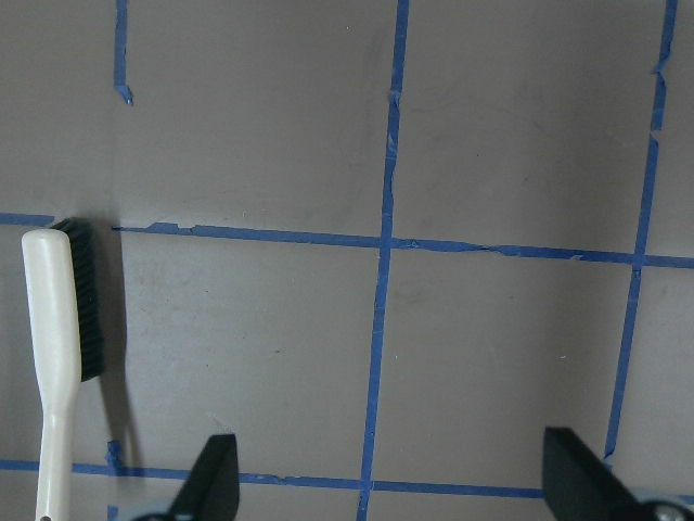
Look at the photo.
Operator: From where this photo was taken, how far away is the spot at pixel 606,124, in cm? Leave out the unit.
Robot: 45.0
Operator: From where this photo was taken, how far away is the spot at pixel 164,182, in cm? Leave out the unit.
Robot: 45.2
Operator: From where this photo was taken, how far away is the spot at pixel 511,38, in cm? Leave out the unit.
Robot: 43.8
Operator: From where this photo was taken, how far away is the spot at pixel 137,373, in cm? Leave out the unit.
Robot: 47.8
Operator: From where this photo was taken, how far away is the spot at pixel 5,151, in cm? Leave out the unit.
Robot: 44.7
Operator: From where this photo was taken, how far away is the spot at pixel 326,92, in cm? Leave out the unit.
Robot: 44.3
